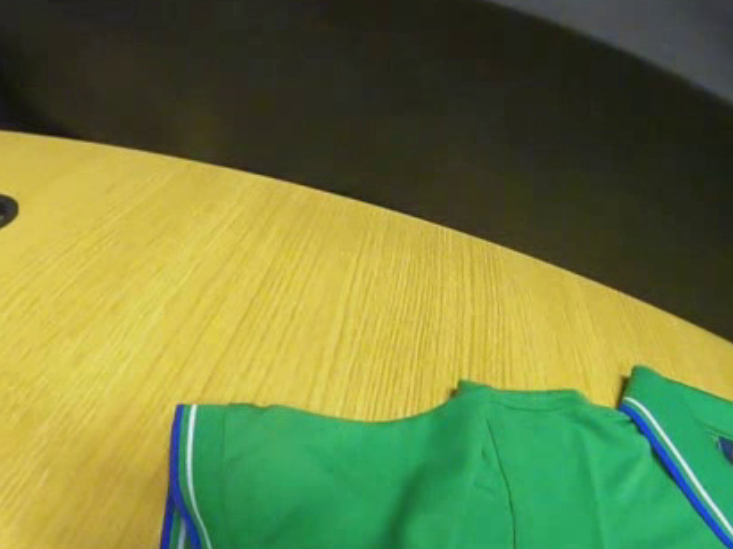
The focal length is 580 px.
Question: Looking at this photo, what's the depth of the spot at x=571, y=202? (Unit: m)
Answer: 0.359 metres.

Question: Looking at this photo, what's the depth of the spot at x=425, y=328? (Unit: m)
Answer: 0.264 metres.

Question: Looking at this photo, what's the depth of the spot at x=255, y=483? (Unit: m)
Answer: 0.159 metres.

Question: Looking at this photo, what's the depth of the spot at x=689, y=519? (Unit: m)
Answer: 0.200 metres.

